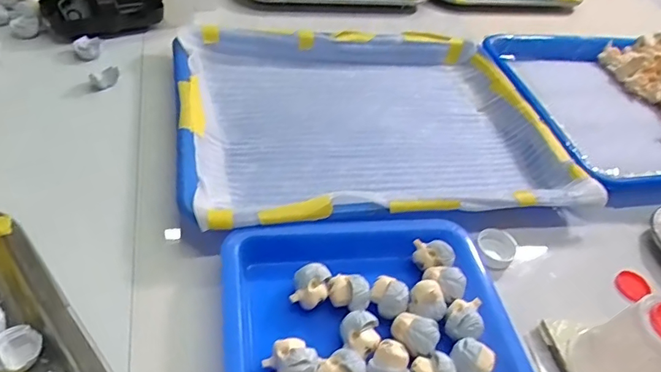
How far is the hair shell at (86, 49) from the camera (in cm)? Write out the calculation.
Edges: (72, 47), (100, 47)
Physical size: about 2.6 cm
Size in pixels = 100 - 72 = 28 px
Focal length: about 490 px
Distance from the camera = focal length * physical size / size in pixels = 490 * 2.6 / 28 = 45.5 cm
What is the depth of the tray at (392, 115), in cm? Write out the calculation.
Edges: (179, 202), (605, 188)
Physical size: about 38.7 cm
Size in pixels = sqrt((605 - 179)^2 + (202 - 188)^2) = 426 px
Distance from the camera = focal length * physical size / size in pixels = 490 * 38.7 / 426 = 44.5 cm
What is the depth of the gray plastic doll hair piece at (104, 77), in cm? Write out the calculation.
Edges: (90, 84), (119, 73)
Physical size: about 2.8 cm
Size in pixels = sqrt((119 - 90)^2 + (84 - 73)^2) = 31 px
Distance from the camera = focal length * physical size / size in pixels = 490 * 2.8 / 31 = 44.3 cm
